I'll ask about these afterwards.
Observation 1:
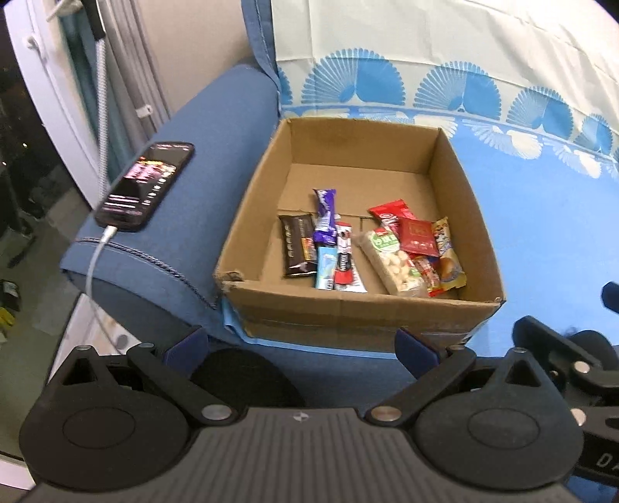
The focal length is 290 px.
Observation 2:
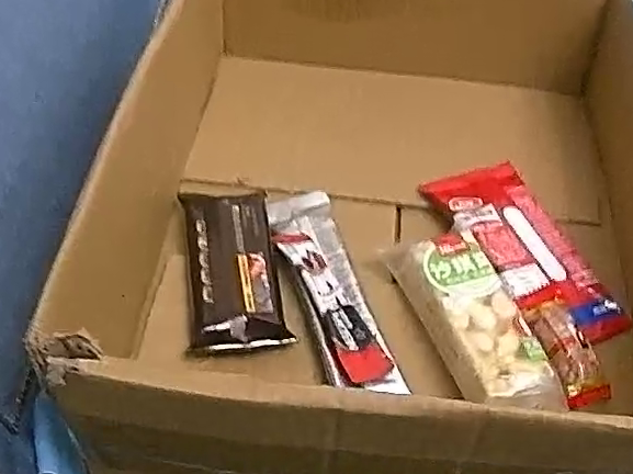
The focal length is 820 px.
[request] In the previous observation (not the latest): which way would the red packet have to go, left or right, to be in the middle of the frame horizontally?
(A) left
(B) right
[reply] A
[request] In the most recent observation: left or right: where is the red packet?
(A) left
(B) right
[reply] B
